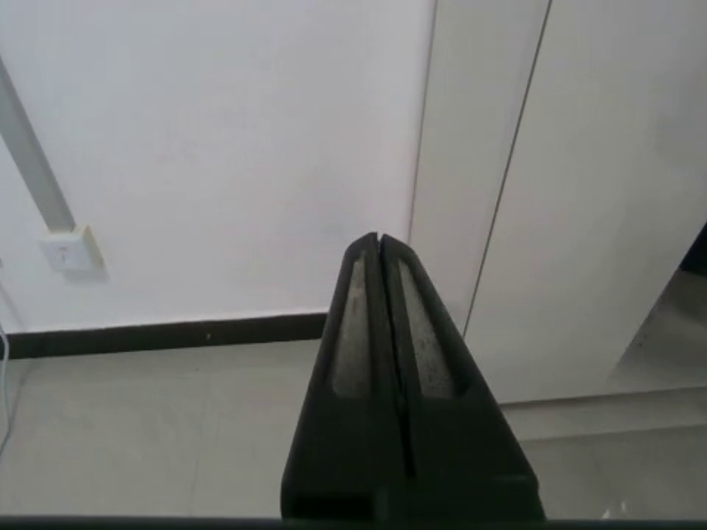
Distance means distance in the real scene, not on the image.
the spot at (595, 382) → the spot at (95, 97) length:
694 mm
additional distance the spot at (595, 382) beyond the spot at (95, 97):
102 mm
distance the spot at (394, 125) to the spot at (199, 218):
276 mm
the spot at (199, 218) depth:
630 mm
depth to the spot at (236, 150):
583 mm
range to the spot at (190, 205):
617 mm
